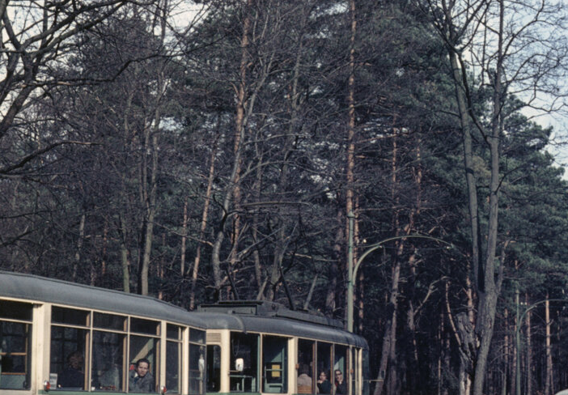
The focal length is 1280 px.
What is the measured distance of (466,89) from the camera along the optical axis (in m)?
26.6

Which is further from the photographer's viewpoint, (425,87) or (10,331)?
(425,87)

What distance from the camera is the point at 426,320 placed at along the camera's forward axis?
218ft

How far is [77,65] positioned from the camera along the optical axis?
25086mm

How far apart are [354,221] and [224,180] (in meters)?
11.1

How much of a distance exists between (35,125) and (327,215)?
18.5 meters

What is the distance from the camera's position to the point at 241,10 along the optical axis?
31.1 metres

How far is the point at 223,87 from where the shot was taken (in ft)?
124

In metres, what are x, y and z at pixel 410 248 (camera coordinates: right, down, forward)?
(5.49, 2.24, 56.09)

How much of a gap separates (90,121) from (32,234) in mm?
10268

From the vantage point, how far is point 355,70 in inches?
1750

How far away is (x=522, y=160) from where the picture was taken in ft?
182

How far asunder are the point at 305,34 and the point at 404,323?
98.7ft

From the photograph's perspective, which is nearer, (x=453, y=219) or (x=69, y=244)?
(x=69, y=244)

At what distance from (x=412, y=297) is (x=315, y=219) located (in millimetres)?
21697

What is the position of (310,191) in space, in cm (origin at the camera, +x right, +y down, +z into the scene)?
(82, -19, 4033)

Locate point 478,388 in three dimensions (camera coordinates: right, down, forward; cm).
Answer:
(383, 376, 2545)

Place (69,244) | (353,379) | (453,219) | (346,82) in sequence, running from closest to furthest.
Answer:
(353,379), (69,244), (346,82), (453,219)

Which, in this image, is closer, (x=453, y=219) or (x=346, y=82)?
(x=346, y=82)

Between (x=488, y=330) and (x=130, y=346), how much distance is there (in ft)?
30.4

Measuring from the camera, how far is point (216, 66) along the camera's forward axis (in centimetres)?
3752

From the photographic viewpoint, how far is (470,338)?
2613 cm

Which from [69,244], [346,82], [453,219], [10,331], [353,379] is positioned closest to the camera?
[10,331]
